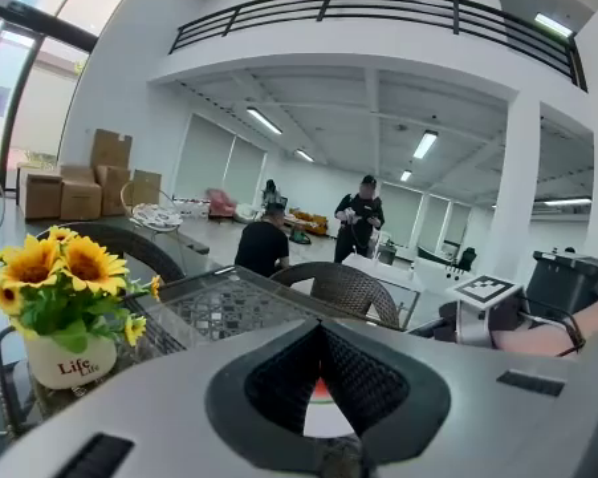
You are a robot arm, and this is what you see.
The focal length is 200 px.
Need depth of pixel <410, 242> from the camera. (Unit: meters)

Roughly 4.861 meters.

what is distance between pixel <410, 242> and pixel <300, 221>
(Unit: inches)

About 119.8 inches, straight-line.

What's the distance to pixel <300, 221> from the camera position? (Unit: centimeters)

Somewhere near 547.9 centimeters.

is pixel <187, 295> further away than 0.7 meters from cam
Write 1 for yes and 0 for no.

0

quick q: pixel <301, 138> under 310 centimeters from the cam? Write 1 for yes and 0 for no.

0

